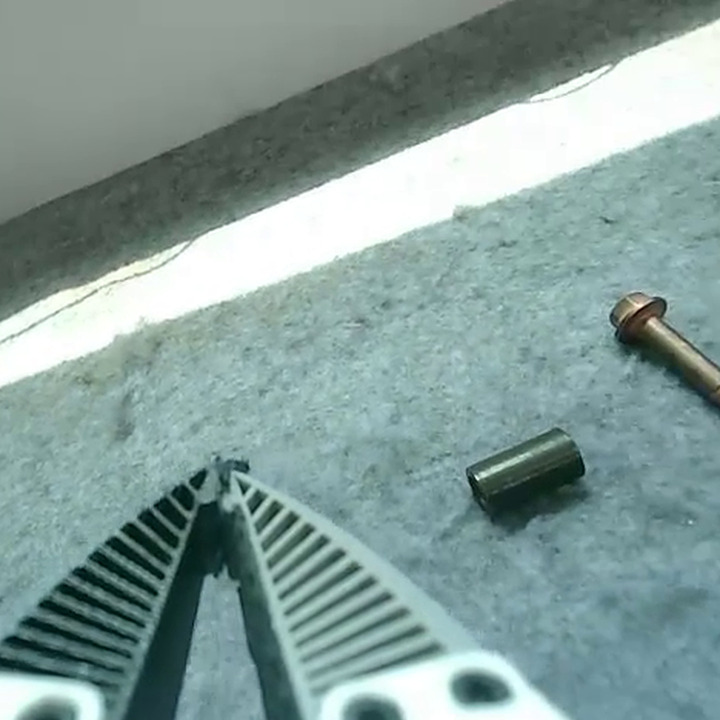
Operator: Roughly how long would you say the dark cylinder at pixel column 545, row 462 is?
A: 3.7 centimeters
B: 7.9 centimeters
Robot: A
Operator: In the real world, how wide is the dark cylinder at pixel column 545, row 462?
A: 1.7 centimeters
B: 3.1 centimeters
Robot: A
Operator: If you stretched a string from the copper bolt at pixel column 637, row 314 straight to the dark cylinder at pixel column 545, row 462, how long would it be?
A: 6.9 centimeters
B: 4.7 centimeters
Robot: A
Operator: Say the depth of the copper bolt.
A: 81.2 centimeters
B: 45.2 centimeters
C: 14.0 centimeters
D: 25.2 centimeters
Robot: D
